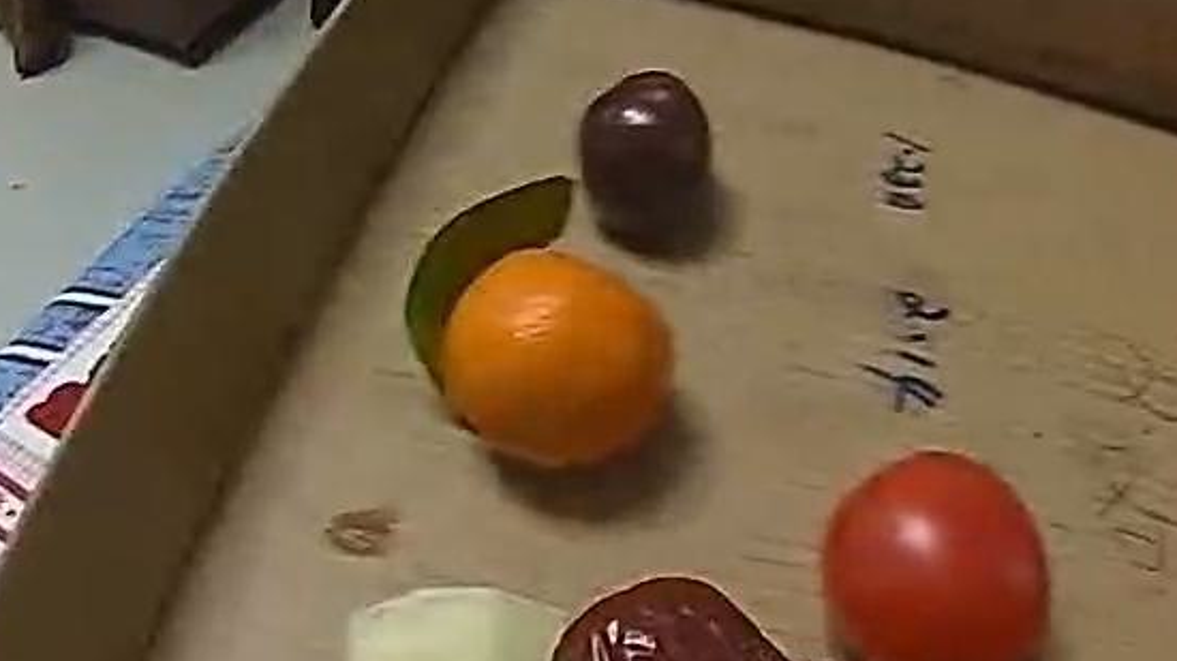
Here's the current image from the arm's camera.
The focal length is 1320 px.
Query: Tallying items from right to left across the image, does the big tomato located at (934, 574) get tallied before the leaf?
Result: yes
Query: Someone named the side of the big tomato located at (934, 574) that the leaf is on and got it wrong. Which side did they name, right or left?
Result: right
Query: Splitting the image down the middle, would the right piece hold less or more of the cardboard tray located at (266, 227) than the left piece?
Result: less
